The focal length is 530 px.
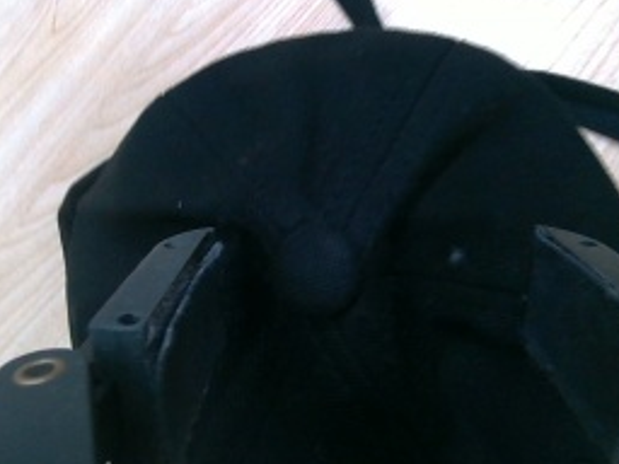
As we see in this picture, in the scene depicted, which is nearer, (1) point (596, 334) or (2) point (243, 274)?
(1) point (596, 334)

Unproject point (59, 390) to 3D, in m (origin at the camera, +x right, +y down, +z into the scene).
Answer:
(-0.029, 0.018, 0.061)

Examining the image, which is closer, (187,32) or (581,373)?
(581,373)

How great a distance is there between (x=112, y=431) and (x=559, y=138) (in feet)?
0.36

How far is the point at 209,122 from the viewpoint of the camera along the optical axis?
5.02 inches

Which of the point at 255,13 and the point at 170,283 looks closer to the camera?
the point at 170,283

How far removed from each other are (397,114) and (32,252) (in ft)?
0.60

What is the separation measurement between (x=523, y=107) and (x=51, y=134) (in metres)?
0.20

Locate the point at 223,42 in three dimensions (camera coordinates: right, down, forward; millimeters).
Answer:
(-38, -83, 231)

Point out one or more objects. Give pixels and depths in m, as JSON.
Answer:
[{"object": "round button", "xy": [322, 269], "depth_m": 0.099}, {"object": "black cap", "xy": [349, 308], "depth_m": 0.100}]

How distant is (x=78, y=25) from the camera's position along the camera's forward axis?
245 millimetres

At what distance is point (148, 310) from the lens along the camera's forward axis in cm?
7.2

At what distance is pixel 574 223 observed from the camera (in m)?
0.12

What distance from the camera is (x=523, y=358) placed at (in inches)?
4.03

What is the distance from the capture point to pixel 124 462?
0.07 metres

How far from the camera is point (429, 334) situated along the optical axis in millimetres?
105

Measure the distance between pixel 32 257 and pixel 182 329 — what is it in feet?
0.59

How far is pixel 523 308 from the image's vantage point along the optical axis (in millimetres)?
101
